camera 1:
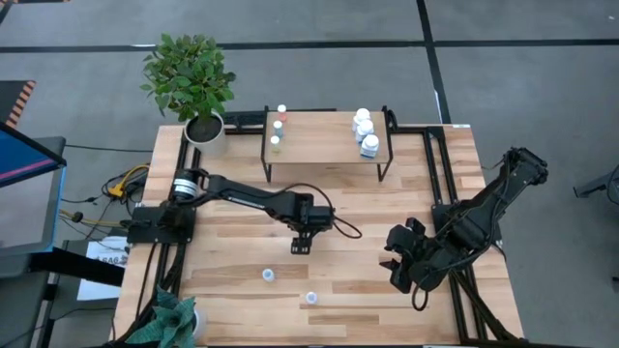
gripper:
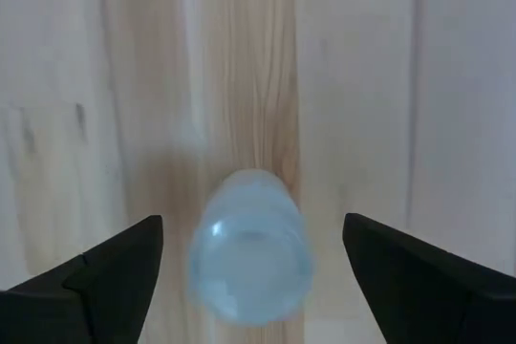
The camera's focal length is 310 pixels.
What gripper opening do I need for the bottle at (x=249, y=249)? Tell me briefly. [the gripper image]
1.1in wide.
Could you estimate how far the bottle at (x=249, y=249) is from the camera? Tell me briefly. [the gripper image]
Approximately 2.9in.
